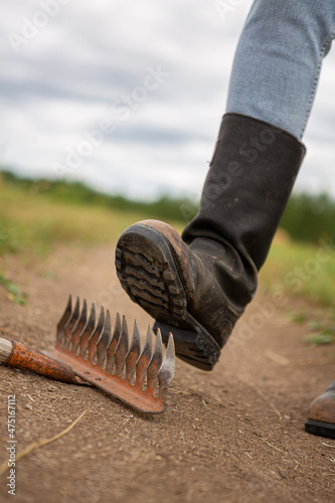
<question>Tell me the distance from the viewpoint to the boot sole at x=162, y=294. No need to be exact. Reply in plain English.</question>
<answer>95 centimeters, roughly.</answer>
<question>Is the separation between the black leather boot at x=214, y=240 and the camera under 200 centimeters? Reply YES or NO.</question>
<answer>YES</answer>
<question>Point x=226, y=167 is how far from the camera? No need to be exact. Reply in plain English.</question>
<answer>Looks like 105 centimeters.</answer>
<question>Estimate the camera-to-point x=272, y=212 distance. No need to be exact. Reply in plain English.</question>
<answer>It's 106 centimeters away.</answer>
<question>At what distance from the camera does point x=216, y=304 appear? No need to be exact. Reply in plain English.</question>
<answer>102 centimeters from the camera.</answer>
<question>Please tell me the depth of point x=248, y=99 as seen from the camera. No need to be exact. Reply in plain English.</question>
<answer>The depth is 105 centimeters.</answer>
